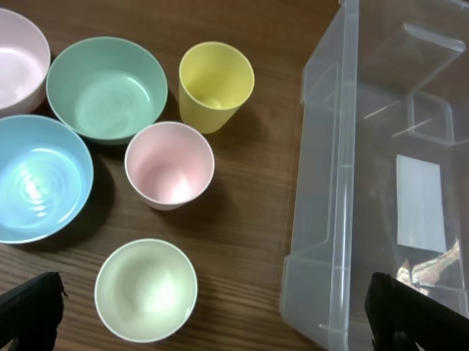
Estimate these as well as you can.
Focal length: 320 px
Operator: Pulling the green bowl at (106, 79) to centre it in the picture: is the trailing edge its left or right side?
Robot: left
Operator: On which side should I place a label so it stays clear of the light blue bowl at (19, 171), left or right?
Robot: right
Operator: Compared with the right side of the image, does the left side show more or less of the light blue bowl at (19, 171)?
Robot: more
